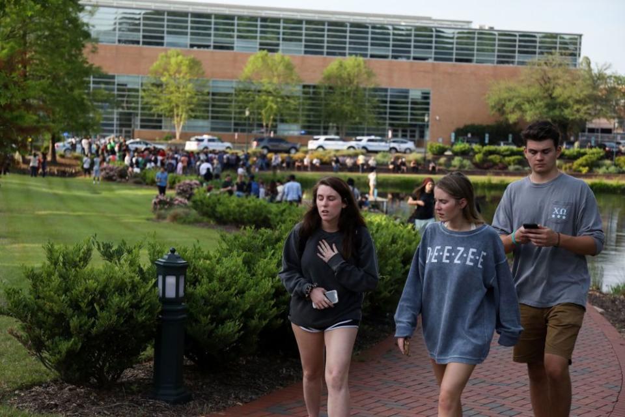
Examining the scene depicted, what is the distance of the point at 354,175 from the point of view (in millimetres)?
54938

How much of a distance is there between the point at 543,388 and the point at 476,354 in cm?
107

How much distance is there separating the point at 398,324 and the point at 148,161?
41905 mm

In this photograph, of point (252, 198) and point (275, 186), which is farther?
point (275, 186)

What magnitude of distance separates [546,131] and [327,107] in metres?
75.0

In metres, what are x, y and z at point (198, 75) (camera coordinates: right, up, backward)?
(-10.25, 11.89, -77.12)

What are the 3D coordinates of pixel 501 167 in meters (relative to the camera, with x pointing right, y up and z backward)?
(14.07, 3.08, -63.94)

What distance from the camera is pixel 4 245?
52.5 ft

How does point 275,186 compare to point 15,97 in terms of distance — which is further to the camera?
point 275,186

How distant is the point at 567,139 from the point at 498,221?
7717 cm

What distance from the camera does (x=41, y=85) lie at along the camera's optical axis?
20.9 metres

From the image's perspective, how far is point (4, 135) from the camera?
19234 mm

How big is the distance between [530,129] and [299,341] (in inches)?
76.5

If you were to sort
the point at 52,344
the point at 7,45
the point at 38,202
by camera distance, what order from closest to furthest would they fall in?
the point at 52,344 → the point at 7,45 → the point at 38,202

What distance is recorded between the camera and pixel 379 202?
33.1 m

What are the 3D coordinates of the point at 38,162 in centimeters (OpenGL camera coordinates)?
(-1330, 223, -4175)

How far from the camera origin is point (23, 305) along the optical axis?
608 cm

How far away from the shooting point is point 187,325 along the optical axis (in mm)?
6672

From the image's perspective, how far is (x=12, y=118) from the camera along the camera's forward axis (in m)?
18.6

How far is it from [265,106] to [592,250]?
235 feet

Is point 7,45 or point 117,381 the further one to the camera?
point 7,45

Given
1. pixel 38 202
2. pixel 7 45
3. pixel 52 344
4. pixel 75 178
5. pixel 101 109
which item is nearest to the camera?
pixel 52 344

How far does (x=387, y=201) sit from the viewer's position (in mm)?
35469
